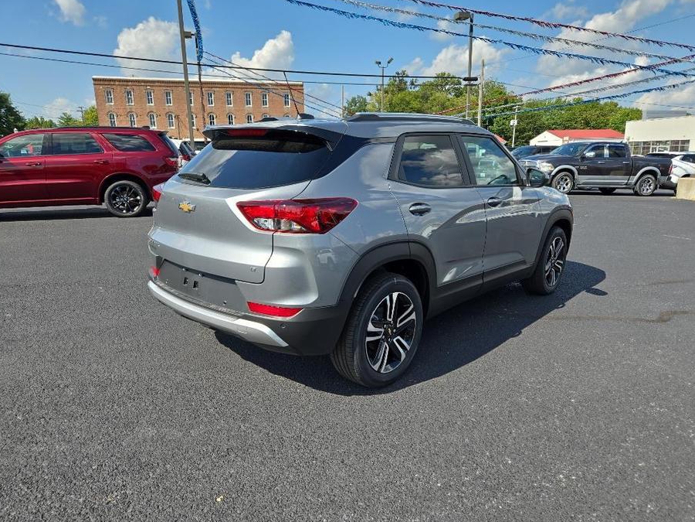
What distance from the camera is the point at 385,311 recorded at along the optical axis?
10.1 feet

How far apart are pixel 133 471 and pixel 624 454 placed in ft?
8.13

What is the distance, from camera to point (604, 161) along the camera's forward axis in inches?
636

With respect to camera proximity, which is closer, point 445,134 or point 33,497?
point 33,497

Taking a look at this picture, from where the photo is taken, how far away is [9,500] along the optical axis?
2.07 meters

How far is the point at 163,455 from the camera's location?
7.87ft

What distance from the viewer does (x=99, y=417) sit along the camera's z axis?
2.72 m

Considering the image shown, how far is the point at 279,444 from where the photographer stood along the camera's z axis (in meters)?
2.52

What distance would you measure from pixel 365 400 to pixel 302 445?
595 millimetres

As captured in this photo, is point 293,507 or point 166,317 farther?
point 166,317

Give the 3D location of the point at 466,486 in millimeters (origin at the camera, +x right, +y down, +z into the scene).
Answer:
(562, 1062, 2221)

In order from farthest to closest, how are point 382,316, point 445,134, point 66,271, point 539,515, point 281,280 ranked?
point 66,271, point 445,134, point 382,316, point 281,280, point 539,515

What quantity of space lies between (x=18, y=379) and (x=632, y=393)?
4034 mm

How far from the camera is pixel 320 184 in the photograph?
2.68 metres

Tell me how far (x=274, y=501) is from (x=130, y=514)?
61cm

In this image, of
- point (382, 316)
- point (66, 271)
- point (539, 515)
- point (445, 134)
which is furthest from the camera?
point (66, 271)

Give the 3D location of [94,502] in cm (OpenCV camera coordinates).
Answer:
(-111, 106, 208)

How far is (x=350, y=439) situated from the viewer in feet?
8.44

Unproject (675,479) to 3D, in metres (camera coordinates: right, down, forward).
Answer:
(1.58, 1.05, 2.27)

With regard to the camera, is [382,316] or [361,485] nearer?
[361,485]

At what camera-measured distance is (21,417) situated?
271cm

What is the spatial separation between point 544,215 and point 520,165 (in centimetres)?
59

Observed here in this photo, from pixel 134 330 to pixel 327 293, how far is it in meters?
2.18
